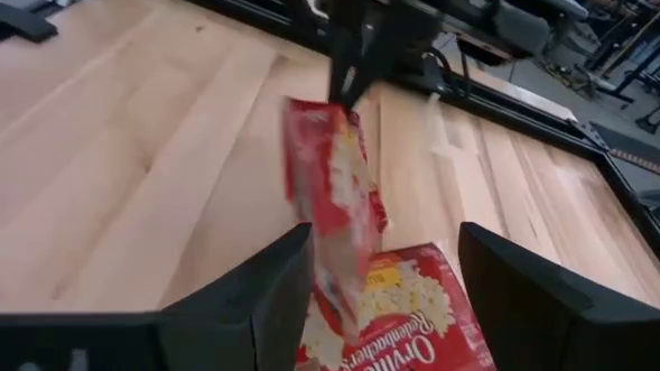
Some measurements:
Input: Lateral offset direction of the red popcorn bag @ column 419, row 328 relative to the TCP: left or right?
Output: right
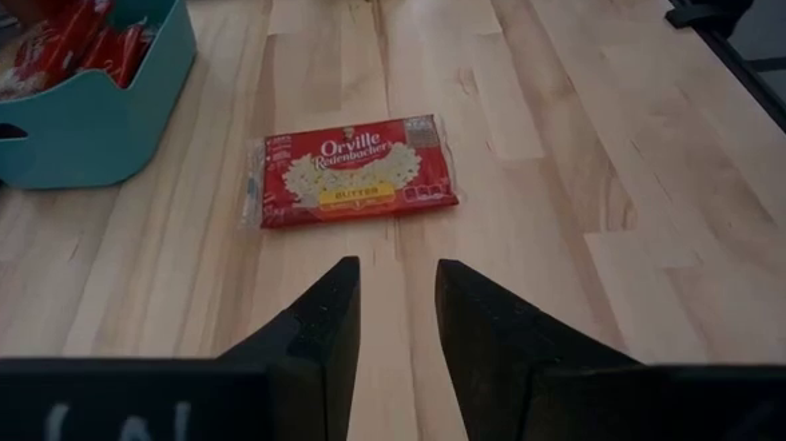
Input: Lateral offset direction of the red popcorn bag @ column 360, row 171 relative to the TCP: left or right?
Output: left
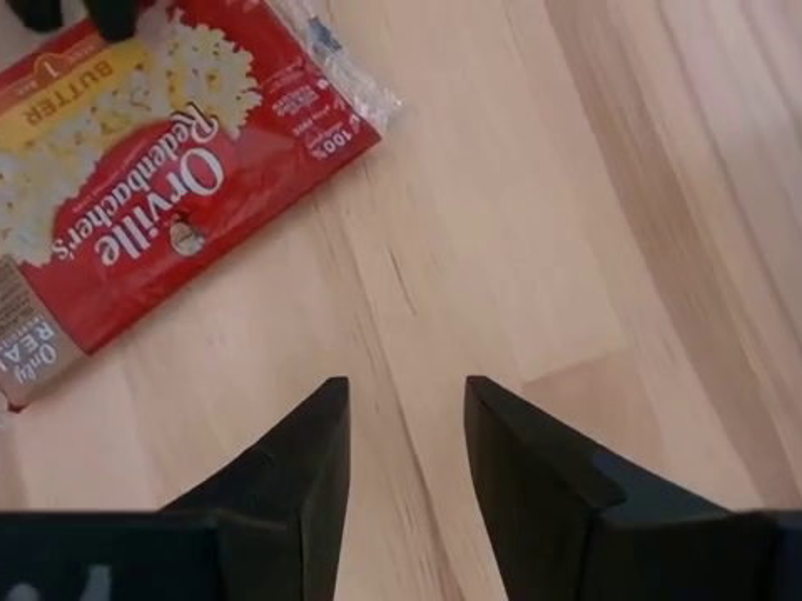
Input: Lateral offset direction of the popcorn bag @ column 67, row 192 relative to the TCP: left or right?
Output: left
